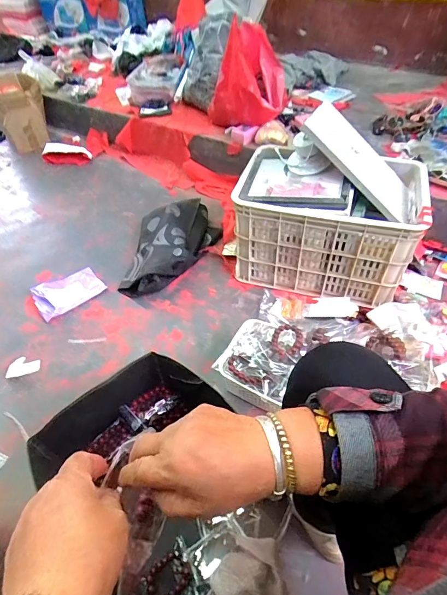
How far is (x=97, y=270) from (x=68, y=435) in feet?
2.228

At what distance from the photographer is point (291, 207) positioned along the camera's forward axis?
92.4cm

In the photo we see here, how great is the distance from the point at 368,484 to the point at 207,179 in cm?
156.4

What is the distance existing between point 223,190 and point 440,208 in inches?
33.75

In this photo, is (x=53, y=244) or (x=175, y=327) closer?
(x=175, y=327)

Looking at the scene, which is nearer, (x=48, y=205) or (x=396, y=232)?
(x=396, y=232)

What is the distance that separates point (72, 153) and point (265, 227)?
4.505 ft

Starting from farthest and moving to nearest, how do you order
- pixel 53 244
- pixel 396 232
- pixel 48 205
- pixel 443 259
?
pixel 48 205 > pixel 53 244 > pixel 443 259 > pixel 396 232

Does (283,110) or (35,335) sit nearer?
(35,335)

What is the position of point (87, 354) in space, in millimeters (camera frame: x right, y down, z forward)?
(-385, 162, 1023)

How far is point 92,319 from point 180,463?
3.025ft

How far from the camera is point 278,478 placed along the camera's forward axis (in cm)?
27.5

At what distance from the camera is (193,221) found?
4.256 ft

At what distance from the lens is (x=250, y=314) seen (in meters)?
1.080

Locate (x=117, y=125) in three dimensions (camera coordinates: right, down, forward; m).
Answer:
(-0.569, -0.922, 1.932)

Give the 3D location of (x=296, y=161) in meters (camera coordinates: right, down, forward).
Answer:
(0.210, -0.388, 1.032)

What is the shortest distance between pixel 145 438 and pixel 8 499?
2.188ft

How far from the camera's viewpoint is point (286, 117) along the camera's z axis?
5.295 feet

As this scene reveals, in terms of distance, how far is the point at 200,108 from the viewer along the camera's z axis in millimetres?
1790

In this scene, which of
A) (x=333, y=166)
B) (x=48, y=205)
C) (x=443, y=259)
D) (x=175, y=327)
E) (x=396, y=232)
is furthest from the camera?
(x=48, y=205)

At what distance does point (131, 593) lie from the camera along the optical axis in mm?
630

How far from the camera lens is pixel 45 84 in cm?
219.3

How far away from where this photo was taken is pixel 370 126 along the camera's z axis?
5.064 feet
